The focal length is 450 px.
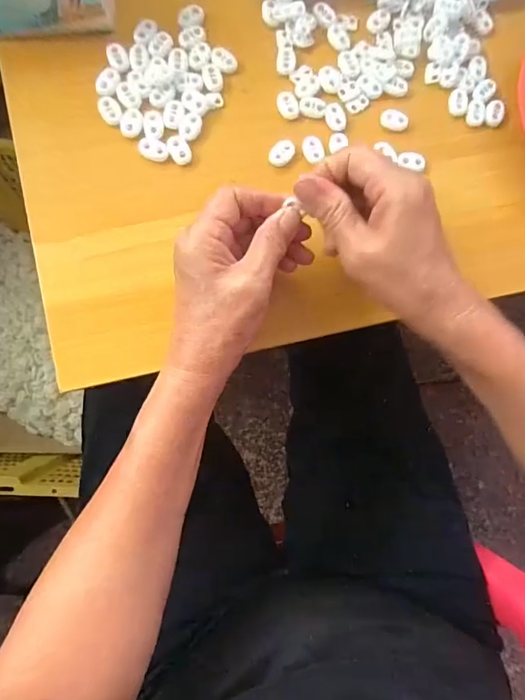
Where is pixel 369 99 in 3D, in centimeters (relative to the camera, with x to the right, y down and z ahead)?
(8.7, -20.4, 37.0)

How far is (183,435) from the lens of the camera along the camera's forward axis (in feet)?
0.94

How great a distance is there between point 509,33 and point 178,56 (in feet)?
0.94

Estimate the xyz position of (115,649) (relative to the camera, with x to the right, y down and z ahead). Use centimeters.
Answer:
(-8.6, 17.7, 26.8)

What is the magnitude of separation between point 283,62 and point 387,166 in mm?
173

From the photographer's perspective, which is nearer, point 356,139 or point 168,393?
point 168,393

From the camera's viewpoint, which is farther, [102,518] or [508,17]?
[508,17]

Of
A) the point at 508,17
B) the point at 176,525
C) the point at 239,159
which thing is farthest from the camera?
the point at 508,17

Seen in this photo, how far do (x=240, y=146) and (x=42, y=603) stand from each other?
339 millimetres

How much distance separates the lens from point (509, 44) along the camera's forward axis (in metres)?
0.39

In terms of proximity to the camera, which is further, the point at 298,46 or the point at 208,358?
the point at 298,46

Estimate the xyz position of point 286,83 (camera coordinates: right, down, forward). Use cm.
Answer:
(1.9, -21.5, 36.5)

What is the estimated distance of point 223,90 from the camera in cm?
36.1

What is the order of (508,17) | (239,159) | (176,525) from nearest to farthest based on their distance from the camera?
(176,525) < (239,159) < (508,17)

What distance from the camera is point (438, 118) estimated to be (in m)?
0.37

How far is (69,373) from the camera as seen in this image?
32.2 cm

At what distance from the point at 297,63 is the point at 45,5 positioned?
0.19m

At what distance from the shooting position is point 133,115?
1.135 ft

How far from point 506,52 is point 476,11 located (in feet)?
0.14

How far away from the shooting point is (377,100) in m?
0.37

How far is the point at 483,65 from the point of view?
1.246 feet

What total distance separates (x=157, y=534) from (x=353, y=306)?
0.701 ft

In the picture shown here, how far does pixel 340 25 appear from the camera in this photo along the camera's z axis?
37.7 cm
